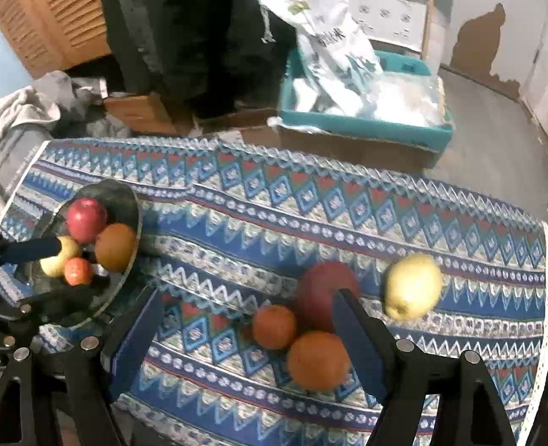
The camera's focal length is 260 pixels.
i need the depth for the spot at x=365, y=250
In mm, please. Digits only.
311

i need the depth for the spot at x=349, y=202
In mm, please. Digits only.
329

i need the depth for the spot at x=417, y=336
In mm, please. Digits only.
258

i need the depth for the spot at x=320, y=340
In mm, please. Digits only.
225

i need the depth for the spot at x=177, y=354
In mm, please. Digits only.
250

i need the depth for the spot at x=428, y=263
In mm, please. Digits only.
242

